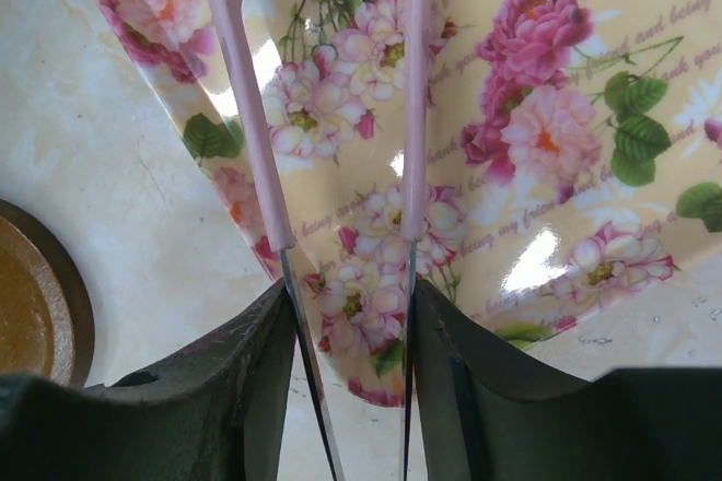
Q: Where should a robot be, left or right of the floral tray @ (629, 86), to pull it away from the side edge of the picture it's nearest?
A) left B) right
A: A
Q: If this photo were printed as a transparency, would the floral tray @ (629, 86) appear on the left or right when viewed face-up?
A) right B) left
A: A
